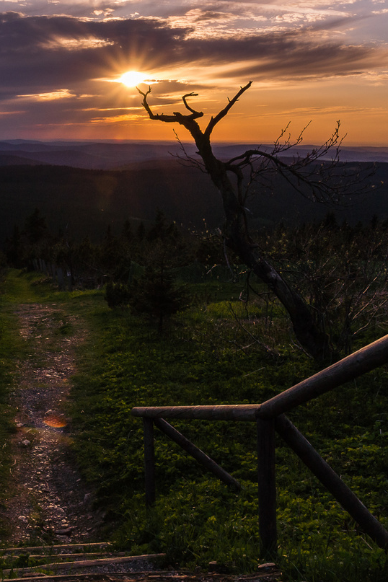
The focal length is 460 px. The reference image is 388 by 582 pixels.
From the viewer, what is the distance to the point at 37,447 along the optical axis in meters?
7.52

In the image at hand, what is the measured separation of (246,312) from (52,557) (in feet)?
33.3

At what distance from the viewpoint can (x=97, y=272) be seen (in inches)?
1270

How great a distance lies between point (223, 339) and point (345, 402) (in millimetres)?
4545

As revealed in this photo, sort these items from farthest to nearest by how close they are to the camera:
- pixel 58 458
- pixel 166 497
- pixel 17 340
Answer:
pixel 17 340 → pixel 58 458 → pixel 166 497

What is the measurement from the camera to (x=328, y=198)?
10058mm

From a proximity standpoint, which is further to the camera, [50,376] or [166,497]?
[50,376]

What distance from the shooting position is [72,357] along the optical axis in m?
12.4

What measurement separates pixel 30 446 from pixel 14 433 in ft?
1.99

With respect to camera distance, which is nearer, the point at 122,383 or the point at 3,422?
the point at 3,422

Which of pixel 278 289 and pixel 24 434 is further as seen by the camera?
pixel 278 289

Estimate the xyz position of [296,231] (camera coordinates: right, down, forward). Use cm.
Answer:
(252, -146, 1140)

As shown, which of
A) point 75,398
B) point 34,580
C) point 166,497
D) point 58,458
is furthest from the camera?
point 75,398

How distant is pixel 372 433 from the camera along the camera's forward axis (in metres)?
6.89

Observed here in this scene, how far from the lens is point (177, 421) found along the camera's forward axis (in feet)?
24.9

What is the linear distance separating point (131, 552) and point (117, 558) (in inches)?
17.5

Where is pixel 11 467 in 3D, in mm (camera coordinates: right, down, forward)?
(-2658, 2569, 6798)

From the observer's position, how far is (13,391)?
9651mm

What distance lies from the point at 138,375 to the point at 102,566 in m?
6.63

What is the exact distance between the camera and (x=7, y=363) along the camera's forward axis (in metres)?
11.2

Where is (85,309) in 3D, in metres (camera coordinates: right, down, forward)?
(-4.45, 0.76, 18.80)

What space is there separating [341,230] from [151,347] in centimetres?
860

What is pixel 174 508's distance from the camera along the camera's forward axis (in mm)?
4794
